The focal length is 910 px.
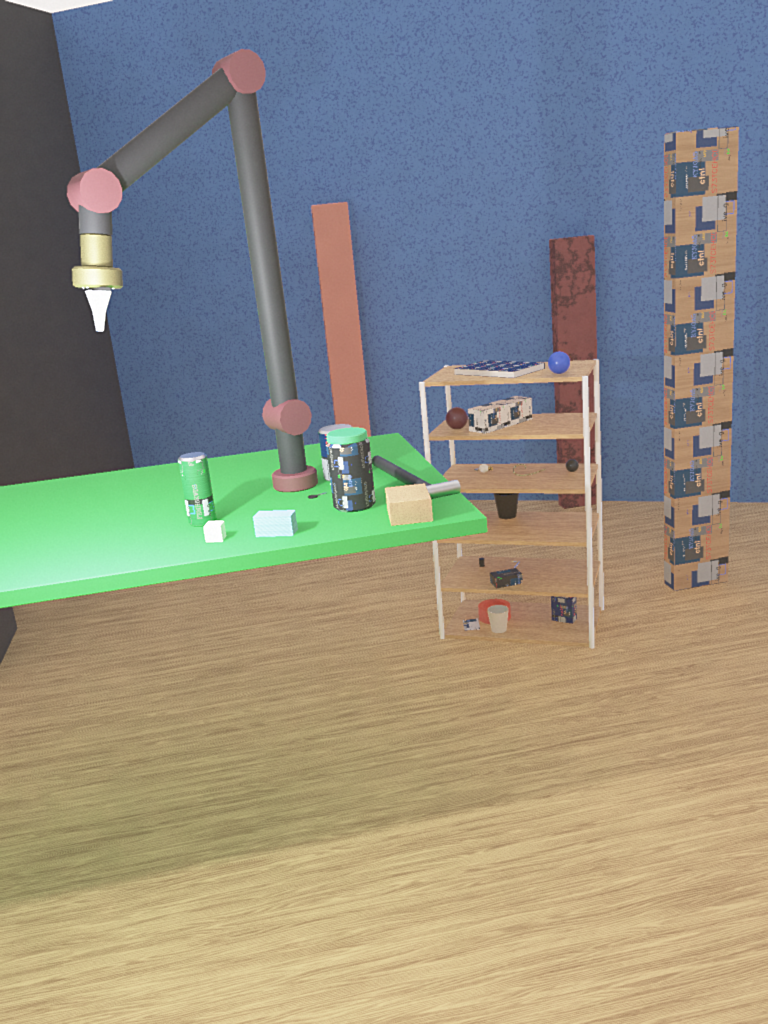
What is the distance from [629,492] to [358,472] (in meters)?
2.893

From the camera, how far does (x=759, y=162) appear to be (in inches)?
145.77

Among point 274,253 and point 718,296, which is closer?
point 274,253

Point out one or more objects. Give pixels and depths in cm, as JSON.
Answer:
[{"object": "jar", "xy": [350, 469], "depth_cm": 167.5}, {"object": "box", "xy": [409, 504], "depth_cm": 159.8}]

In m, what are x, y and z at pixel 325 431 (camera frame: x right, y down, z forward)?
(-0.122, -0.168, 1.891)

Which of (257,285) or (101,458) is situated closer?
(257,285)

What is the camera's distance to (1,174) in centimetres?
416.2

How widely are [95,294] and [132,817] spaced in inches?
53.45

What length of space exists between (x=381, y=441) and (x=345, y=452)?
0.578 meters

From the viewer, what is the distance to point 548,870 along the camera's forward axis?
6.465ft

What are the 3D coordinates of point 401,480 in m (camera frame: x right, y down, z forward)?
(0.036, -0.064, 1.850)

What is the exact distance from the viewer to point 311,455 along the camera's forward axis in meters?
2.166

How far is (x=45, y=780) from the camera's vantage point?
98.17 inches

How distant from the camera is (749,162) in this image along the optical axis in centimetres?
371.4

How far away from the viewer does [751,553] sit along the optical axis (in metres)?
3.565

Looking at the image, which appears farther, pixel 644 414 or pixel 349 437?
pixel 644 414

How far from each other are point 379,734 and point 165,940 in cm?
85.0

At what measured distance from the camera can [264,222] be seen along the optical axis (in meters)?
1.728
